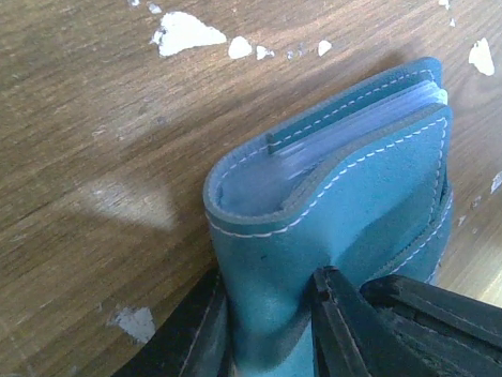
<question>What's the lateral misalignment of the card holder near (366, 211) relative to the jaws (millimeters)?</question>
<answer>21 millimeters right or so.</answer>
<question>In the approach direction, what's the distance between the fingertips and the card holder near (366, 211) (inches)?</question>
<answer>Estimated 0.3 inches.</answer>
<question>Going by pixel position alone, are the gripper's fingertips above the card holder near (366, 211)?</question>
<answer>No.</answer>
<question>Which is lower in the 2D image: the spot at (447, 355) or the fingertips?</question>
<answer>In the 2D image, the spot at (447, 355) appears lower than the fingertips.</answer>
